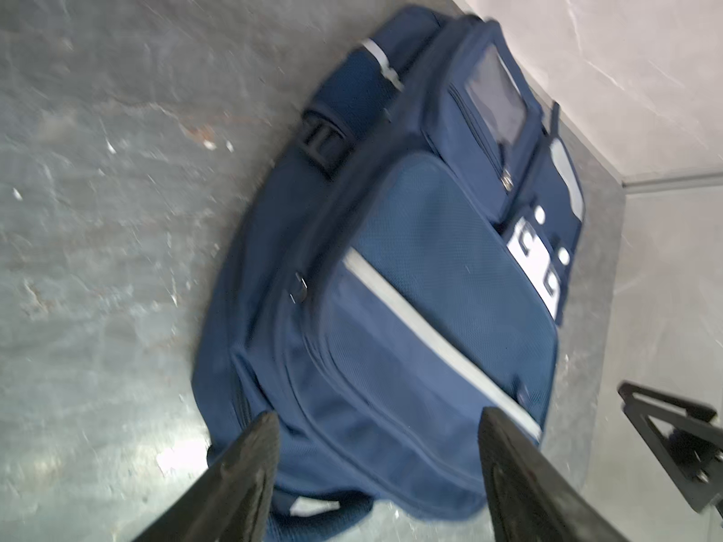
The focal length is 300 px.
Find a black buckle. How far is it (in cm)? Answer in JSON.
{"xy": [322, 142], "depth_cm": 22.3}
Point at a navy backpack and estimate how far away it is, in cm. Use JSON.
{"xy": [385, 306], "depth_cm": 18.5}
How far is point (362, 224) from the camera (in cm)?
18.1
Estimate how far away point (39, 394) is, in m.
0.186
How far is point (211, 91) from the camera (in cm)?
22.9
